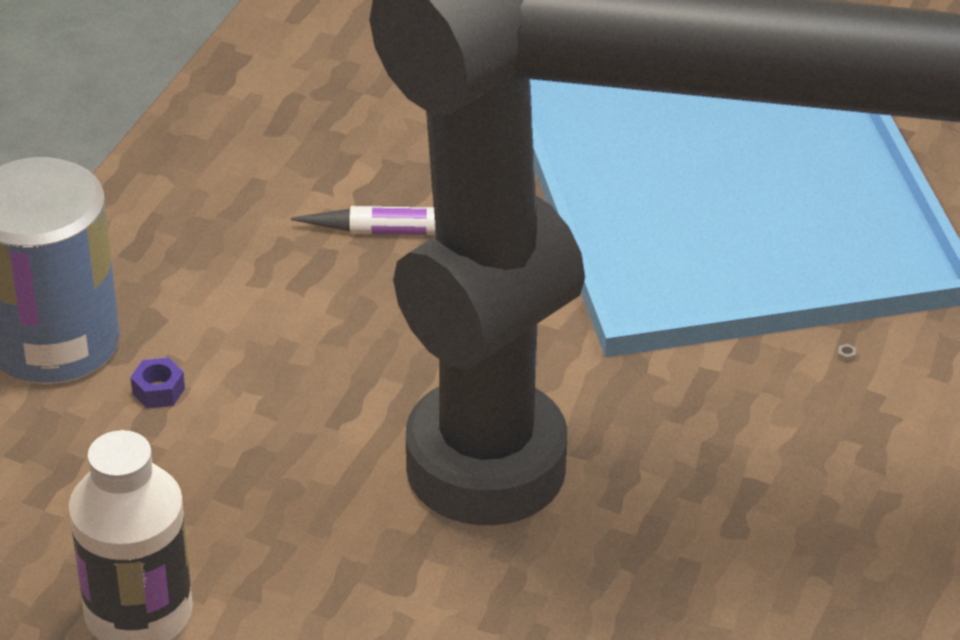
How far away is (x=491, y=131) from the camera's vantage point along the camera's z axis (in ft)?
3.911

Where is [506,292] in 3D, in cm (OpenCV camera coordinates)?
(1.3, -1.4, 124.4)

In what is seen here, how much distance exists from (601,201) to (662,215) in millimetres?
39

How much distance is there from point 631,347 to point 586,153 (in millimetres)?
180

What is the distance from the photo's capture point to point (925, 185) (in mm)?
1533

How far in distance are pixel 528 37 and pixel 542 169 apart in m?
0.384

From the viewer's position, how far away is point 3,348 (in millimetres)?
1406

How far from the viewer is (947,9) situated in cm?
169.5

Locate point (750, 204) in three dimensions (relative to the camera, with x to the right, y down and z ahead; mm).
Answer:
(164, -70, 1537)

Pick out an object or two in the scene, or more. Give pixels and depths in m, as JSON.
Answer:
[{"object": "nut", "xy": [846, 350], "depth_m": 1.444}]

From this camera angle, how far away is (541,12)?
3.797ft

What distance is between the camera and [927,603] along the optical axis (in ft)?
4.284

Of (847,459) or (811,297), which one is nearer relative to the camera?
(847,459)

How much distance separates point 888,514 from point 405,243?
342 millimetres

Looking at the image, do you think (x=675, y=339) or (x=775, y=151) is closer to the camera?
(x=675, y=339)

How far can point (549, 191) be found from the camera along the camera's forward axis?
60.16 inches

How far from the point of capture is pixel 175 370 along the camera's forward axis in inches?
55.45
